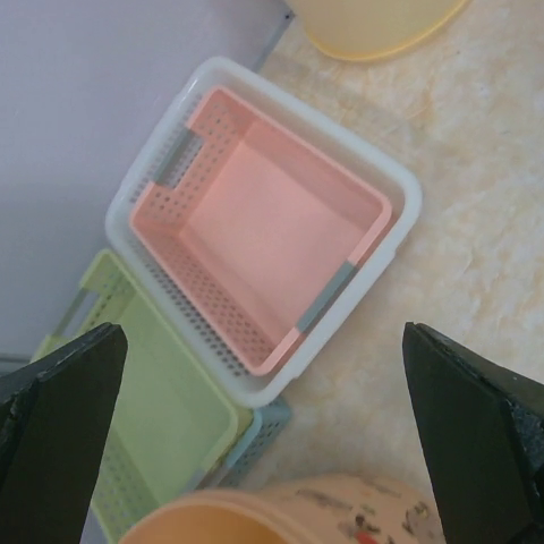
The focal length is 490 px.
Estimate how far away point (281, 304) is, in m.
0.57
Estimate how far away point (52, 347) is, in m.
0.63
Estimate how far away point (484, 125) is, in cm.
48.6
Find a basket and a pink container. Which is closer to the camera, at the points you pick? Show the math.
Basket: pixel (255, 390), depth ≈ 45.9 cm
Pink container: pixel (258, 223), depth ≈ 61.5 cm
Comparison: 45.9 < 61.5
Closer: basket
